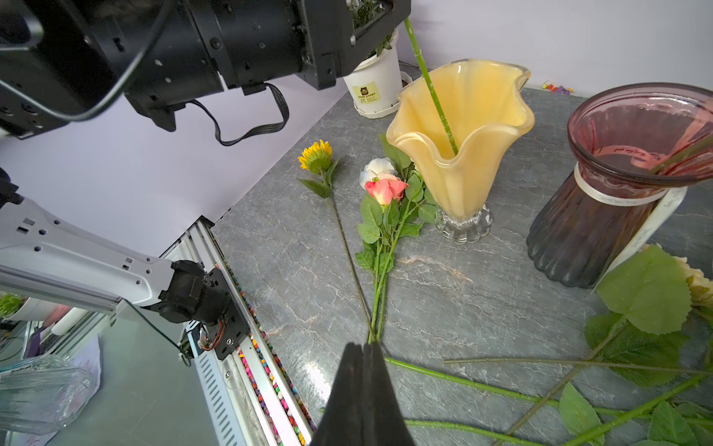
### Which side, right or left, should the arm veer to deliberately nudge the yellow vase?
right

### If we cropped this photo down to only its right half, would the yellow vase still be in it?
yes

### Suppose you tipped the photo onto its side so its top edge faced right. Which of the pink rose near x=384, y=189 or the yellow vase would sit nearer the left edge?
the pink rose

### If both were the same real size, which would look bigger in the photo: the yellow vase or the pink rose near x=384, y=189?
the yellow vase

### A shout from the camera bounces off each object. Which of the pink rose near x=384, y=189 or the yellow vase sends its echo back quicker?
the yellow vase

